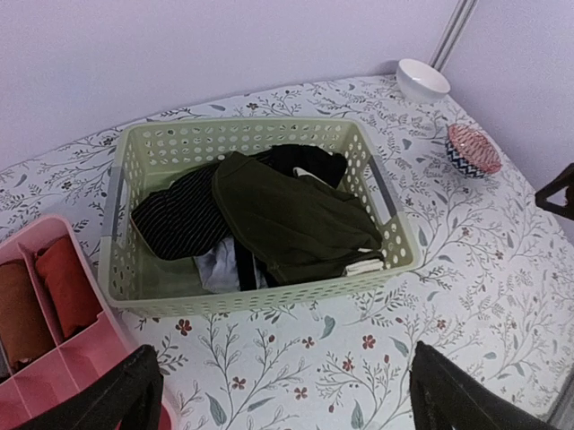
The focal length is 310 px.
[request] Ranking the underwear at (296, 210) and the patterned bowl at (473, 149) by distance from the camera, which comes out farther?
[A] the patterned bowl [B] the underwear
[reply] A
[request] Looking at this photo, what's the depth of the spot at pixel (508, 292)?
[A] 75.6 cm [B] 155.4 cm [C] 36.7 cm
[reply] C
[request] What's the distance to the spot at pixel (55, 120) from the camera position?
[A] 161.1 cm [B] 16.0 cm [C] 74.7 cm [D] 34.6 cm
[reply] D
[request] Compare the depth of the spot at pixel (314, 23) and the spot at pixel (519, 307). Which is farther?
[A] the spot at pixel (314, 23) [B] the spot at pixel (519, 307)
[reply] A
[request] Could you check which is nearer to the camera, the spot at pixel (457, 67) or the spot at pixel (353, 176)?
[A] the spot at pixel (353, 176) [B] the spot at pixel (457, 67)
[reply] A
